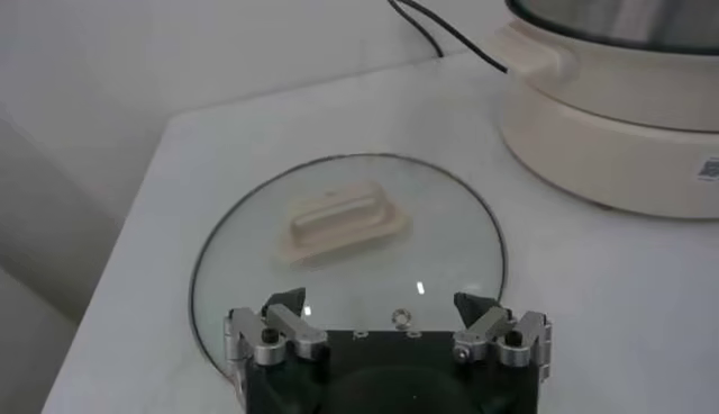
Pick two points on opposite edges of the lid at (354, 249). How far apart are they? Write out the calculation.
Physical span ≈ 28.6 cm
Edges: (193, 276), (497, 226)
Apparent span = √((497 - 193)² + (276 - 226)²) = 308 px
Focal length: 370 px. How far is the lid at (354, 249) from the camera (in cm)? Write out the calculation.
Distance from the camera = focal length · physical span / apparent span = 370 · 28.6 / 308 = 34.4 cm
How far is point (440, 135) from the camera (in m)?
0.452
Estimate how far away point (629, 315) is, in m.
0.268
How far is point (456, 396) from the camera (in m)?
0.123
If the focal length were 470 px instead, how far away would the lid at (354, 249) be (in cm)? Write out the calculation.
Distance from the camera = focal length · physical span / apparent span = 470 · 28.6 / 308 = 43.6 cm
